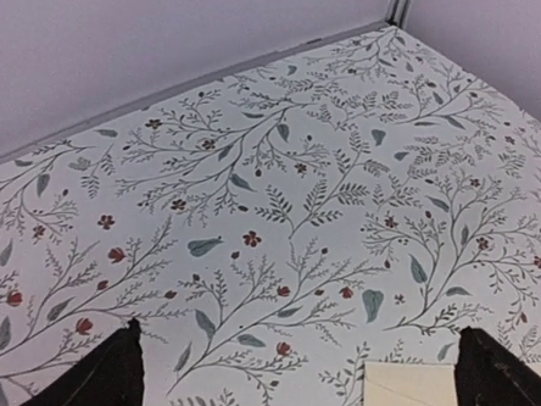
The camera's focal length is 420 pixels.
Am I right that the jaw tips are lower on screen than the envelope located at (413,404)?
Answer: No.
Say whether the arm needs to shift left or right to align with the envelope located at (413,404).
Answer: Right.
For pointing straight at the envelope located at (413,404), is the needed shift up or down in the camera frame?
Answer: Down.
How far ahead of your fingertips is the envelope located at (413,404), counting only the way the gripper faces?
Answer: Roughly 10.1 centimeters.
